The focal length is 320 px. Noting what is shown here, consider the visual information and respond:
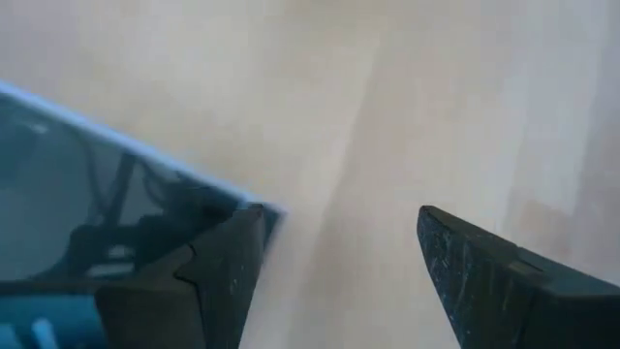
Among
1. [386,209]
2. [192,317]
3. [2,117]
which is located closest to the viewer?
[192,317]

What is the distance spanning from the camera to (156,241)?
0.11 meters

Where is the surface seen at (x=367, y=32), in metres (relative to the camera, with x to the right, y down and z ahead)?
(0.027, -0.064, 0.142)

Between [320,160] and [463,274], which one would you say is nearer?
[463,274]

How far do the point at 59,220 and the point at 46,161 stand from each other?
0.78 inches

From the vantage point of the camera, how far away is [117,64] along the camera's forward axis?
109 mm

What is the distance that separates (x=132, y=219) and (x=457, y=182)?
0.14 meters

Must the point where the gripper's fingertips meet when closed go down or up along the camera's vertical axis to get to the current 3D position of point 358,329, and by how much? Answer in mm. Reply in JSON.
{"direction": "down", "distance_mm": 45}

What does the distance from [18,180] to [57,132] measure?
0.02 meters

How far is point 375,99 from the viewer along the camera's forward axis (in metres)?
0.14

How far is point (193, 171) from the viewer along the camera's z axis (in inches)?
4.49

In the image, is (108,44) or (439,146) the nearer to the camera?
(108,44)

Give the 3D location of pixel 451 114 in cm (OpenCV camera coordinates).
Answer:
(7.1, -2.9, 15.3)

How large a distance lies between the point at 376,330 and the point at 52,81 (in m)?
0.15

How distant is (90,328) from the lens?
3.8 cm

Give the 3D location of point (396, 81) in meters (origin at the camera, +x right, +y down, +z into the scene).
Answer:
(0.041, -0.042, 0.144)

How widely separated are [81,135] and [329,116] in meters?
0.09

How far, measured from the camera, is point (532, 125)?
169mm

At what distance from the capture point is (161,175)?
0.364ft

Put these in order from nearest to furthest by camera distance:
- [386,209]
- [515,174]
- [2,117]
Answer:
[2,117], [386,209], [515,174]

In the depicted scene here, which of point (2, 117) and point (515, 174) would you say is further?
point (515, 174)

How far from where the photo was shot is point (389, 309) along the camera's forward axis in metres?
0.13

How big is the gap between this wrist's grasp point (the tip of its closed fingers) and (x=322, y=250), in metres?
0.02

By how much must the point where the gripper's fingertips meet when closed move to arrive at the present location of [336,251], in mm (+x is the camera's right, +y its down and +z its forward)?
(1, 13, 18)

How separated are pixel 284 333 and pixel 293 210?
46 mm

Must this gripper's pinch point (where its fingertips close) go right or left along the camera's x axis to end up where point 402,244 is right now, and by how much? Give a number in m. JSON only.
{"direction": "right", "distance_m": 0.031}

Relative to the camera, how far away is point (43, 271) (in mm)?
97
